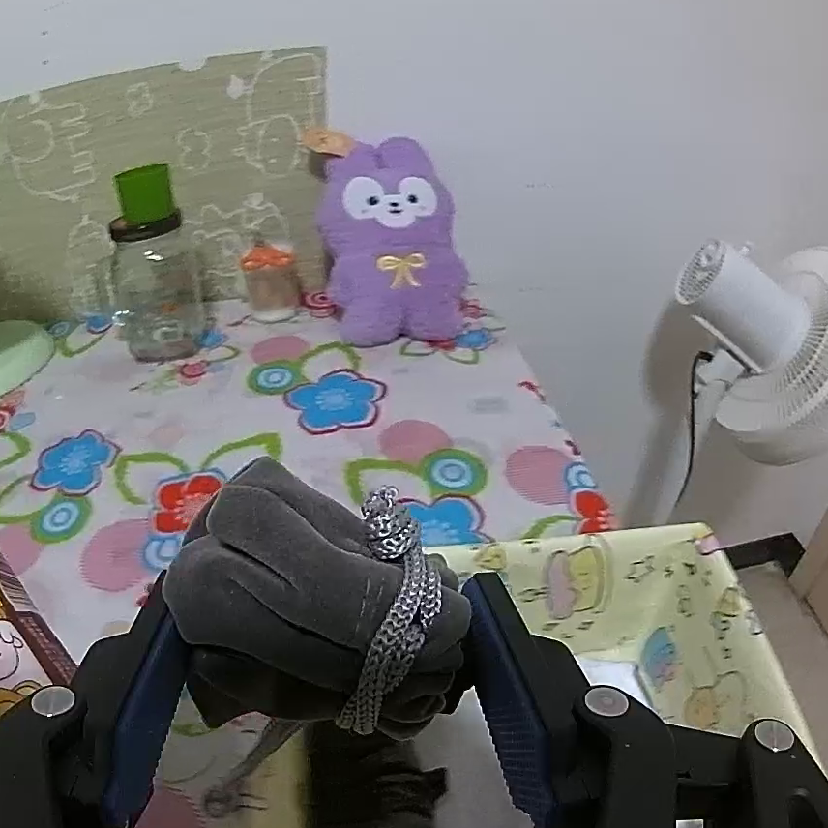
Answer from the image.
Q: Using depth, how far is the purple plush @ (384, 215) from the grey cloth @ (277, 594)? No need to be exact. Spell it out.
A: Five hundred one millimetres.
Q: Would you mind estimating how wide the purple plush is? No need to be exact. Spell it out.
A: One hundred nineteen millimetres.
Q: depth of the grey cloth @ (277, 594)
No need to be exact. Spell it out.
A: Ninety-nine millimetres.
